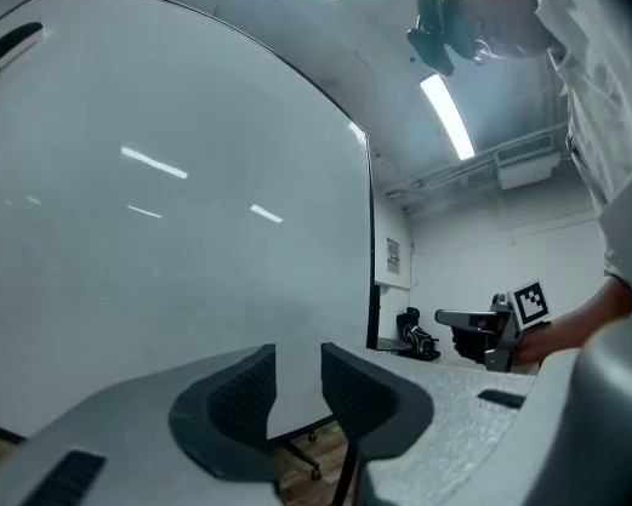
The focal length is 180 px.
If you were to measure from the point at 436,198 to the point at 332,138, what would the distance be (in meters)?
3.91

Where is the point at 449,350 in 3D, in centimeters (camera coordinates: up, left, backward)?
(-160.1, -227.6, -255.0)

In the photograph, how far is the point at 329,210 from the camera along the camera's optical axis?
1.330 ft

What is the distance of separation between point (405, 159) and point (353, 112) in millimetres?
1199

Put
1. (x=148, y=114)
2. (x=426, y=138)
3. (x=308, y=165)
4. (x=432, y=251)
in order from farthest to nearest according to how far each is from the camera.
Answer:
(x=432, y=251) > (x=426, y=138) > (x=308, y=165) > (x=148, y=114)

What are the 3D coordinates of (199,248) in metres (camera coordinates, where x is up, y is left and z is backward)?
(0.007, 0.152, -0.212)

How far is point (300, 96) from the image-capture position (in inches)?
16.09

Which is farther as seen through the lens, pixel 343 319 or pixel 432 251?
pixel 432 251

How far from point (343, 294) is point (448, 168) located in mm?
3228

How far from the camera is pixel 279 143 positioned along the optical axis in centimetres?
33.3

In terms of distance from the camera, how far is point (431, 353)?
8.101 ft

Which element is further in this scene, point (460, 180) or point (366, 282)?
point (460, 180)

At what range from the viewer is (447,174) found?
259.0 centimetres

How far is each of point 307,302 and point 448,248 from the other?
369.7cm

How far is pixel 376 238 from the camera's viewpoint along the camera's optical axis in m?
2.88

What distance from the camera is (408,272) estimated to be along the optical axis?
11.415 feet

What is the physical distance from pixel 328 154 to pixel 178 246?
403 millimetres

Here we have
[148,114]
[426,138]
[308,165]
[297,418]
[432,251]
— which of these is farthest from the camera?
[432,251]

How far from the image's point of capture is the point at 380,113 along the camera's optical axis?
80.21 inches

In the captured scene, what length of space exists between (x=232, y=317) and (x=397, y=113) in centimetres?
286.5

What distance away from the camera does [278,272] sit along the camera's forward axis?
0.29m

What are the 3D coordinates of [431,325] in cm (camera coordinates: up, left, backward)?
(-128.7, -209.1, -293.4)

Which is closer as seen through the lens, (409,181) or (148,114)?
(148,114)
